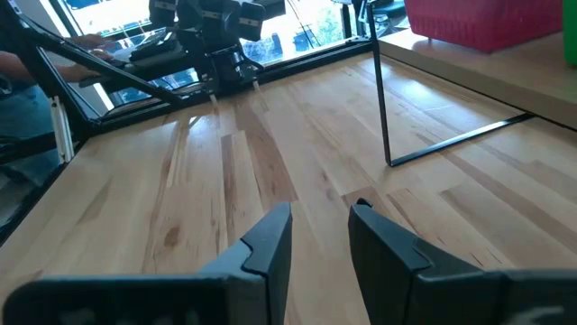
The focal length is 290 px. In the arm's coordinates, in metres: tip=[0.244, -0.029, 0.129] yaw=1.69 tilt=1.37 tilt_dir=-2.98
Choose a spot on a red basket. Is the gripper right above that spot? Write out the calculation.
Red basket: pixel (485, 25)
Spot straight below the gripper: below the image
Offset right in the image ~ 0.121 m
Offset up in the image ~ 0.124 m
Image right, in the arm's axes = (cos(yaw), sin(yaw)) = (cos(1.69), sin(1.69)) = (-0.119, 0.993)
Image up, in the arm's axes = (-sin(yaw), cos(yaw)) = (-0.993, -0.119)
Move = offset right * image right + offset up * image up = 0.121 * (-0.119, 0.993) + 0.124 * (-0.993, -0.119) = (-0.138, 0.105) m
Goal = tip + move = (0.244, -0.029) + (-0.138, 0.105) = (0.106, 0.076) m
Distance to move = sqrt((-0.138)**2 + 0.105**2) = 0.173 m
Lined up (within 0.02 m)? 0.173 >= 0.02, so no
